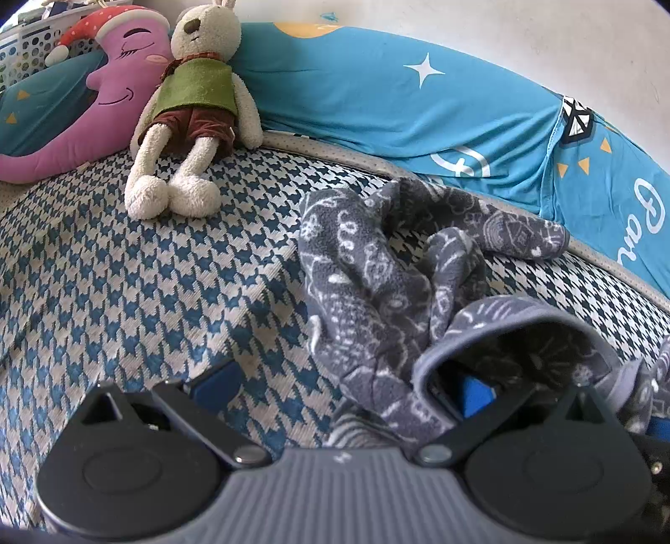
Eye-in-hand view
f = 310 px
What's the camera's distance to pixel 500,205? approximately 13.0in
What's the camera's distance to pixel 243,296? approximately 8.1in
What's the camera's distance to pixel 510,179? approximately 12.8in
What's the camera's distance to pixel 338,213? approximately 7.3in
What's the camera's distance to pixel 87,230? approximately 9.4in
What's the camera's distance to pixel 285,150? approximately 14.5in
